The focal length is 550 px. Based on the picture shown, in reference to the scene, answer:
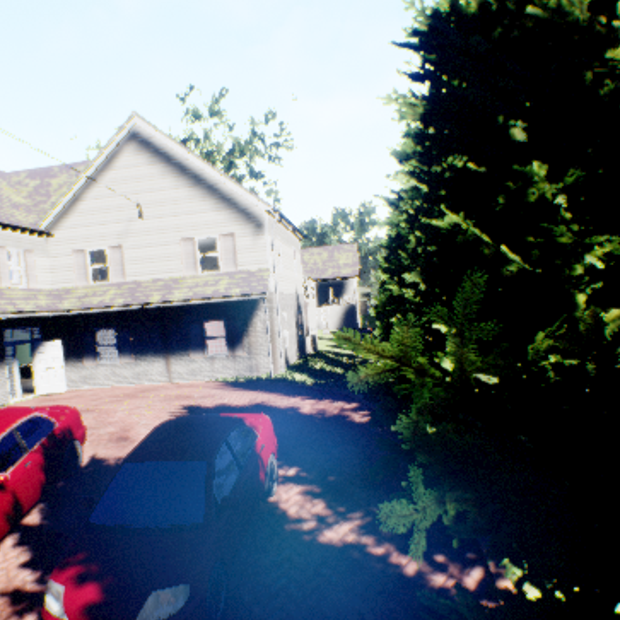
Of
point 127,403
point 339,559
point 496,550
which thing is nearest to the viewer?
point 496,550

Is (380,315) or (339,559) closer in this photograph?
(339,559)

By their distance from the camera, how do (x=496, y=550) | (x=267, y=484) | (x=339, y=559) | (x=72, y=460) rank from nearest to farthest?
(x=496, y=550), (x=339, y=559), (x=267, y=484), (x=72, y=460)

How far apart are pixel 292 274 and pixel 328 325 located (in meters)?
39.8

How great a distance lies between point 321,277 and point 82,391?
4777 cm

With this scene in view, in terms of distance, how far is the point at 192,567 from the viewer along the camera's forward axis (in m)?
5.75

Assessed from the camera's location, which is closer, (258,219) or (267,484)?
(267,484)

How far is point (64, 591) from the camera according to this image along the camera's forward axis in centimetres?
559

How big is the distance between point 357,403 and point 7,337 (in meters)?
29.6

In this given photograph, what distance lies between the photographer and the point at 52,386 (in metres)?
22.1

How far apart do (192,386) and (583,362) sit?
17282 millimetres

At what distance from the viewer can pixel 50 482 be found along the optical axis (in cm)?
931

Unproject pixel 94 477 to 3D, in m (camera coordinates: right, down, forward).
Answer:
(-4.19, 3.26, 10.07)

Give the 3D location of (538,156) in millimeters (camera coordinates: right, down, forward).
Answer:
(1219, -813, 3139)

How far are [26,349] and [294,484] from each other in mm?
31347

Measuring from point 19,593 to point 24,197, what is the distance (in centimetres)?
2419

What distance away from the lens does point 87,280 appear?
23549mm

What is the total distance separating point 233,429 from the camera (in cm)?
808

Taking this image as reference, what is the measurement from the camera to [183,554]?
5.89 meters

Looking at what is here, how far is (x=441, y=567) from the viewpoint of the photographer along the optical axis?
22.7 ft

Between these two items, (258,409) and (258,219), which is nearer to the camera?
(258,409)

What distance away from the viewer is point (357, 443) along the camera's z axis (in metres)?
11.3

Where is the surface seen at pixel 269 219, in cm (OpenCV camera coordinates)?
(-180, -370, 2316)
